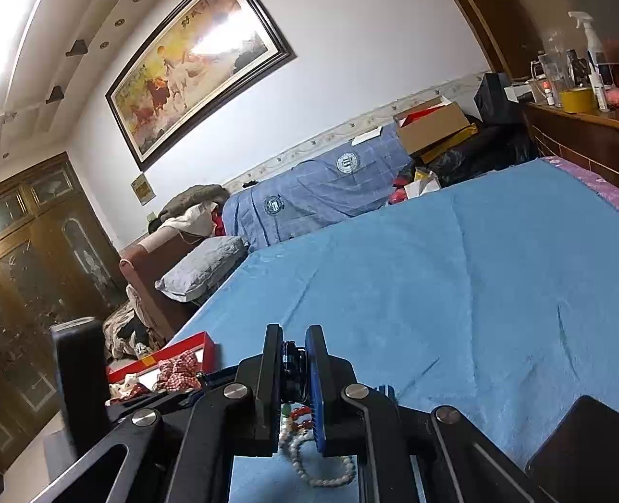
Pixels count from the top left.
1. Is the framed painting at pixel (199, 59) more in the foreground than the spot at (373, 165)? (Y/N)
N
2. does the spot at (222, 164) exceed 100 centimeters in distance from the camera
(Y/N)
Y
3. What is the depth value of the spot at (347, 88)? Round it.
It's 168 centimeters away.
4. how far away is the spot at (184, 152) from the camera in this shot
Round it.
233 centimeters, roughly.
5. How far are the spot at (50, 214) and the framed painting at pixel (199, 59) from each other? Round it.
About 274 centimeters, straight-line.
